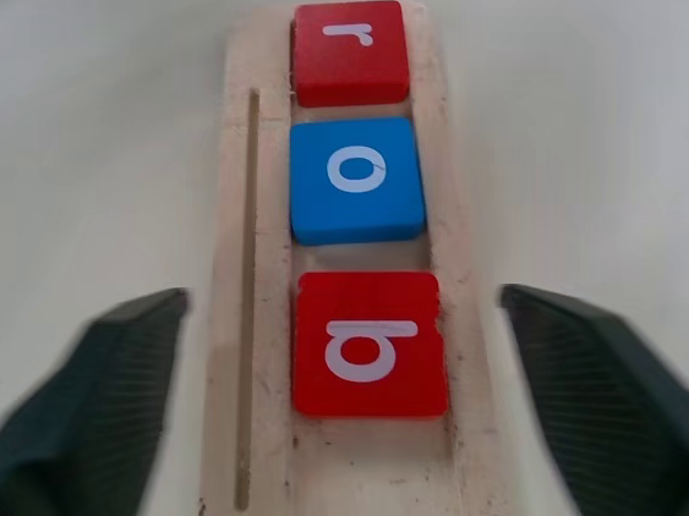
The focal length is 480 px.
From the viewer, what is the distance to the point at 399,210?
0.113 metres

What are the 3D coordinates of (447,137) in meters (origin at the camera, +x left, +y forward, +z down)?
(-0.026, 0.127, -0.031)

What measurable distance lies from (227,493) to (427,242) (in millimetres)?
69

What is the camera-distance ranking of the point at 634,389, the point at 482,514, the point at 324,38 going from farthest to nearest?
the point at 324,38
the point at 482,514
the point at 634,389

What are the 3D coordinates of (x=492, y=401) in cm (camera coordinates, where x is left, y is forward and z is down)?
(-3.0, 10.0, 3.0)

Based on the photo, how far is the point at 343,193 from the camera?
11.5 cm

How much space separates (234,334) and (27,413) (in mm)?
46

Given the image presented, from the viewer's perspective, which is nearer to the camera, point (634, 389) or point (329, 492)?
point (634, 389)

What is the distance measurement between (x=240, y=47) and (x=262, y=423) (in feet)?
0.344

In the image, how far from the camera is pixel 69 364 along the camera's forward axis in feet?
0.215

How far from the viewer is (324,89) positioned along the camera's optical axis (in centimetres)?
12.8

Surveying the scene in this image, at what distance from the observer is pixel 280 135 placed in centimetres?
12.6

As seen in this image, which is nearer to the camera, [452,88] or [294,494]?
[294,494]

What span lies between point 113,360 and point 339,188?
6.5 cm

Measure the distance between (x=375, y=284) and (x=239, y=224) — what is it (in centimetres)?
3.6

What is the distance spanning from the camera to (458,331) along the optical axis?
105 mm

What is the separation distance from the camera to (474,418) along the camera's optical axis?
9.9 cm

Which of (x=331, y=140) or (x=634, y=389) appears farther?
(x=331, y=140)

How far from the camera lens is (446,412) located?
0.100 m

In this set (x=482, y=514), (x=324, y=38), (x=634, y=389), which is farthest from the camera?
(x=324, y=38)

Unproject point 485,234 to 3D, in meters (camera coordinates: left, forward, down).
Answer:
(-0.036, 0.127, -0.006)

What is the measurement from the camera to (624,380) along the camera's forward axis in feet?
0.219

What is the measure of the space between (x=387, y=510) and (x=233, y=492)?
3.1 centimetres
